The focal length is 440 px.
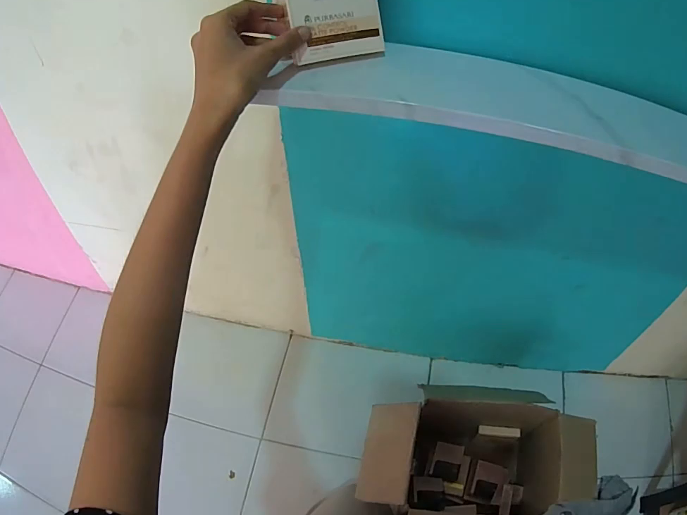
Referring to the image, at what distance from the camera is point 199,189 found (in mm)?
284

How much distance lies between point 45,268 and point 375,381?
0.908 m

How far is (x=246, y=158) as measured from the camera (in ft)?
1.796

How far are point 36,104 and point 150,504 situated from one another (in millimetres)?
617

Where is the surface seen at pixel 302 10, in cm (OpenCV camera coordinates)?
(-3.4, -20.1, 31.0)

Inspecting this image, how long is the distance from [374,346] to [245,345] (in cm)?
27.5

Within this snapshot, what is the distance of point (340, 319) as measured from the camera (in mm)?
833

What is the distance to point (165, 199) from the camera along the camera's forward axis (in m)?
0.264

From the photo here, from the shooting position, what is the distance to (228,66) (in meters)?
0.274

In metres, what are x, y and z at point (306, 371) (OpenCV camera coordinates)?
(-0.076, 0.234, 0.871)

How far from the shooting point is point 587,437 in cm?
58.5

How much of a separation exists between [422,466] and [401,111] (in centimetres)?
61.9

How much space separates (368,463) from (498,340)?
0.364 meters

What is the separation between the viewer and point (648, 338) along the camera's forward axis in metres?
0.707

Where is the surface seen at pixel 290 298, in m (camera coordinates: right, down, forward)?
(-0.100, 0.076, 0.808)

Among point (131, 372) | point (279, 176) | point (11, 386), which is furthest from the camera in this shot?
point (11, 386)

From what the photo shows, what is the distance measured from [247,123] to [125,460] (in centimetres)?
40.8

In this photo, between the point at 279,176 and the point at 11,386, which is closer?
the point at 279,176

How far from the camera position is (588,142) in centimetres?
30.1

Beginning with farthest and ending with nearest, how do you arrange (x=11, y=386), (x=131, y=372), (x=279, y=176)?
1. (x=11, y=386)
2. (x=279, y=176)
3. (x=131, y=372)

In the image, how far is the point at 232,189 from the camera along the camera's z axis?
60.1 cm

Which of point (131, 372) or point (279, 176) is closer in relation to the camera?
point (131, 372)
